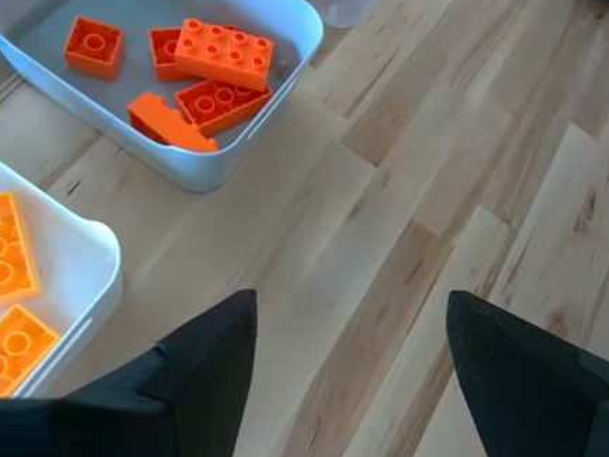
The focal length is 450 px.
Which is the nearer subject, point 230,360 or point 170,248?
point 230,360

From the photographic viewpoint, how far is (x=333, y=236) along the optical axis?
34.4cm

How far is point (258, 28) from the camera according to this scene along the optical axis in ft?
1.125

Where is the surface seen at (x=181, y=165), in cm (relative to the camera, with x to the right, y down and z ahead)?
(-7.5, -3.9, 28.1)

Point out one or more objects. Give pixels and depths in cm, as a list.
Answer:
- white bin [80, 261]: 29.7 cm

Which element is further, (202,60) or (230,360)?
(202,60)

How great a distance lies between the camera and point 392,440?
309 millimetres

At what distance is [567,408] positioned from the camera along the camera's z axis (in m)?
0.064

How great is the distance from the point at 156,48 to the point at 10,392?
0.808ft

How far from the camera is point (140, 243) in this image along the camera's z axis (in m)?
0.312

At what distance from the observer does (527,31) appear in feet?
1.502

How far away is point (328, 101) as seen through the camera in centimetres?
38.0

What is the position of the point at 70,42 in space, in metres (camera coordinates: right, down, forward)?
(-0.162, -0.129, 0.318)

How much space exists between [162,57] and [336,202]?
170 mm

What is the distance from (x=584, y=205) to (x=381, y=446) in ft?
0.937

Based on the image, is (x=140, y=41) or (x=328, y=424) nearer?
(x=328, y=424)

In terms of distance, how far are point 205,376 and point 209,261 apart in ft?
0.839

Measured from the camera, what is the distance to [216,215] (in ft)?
1.082
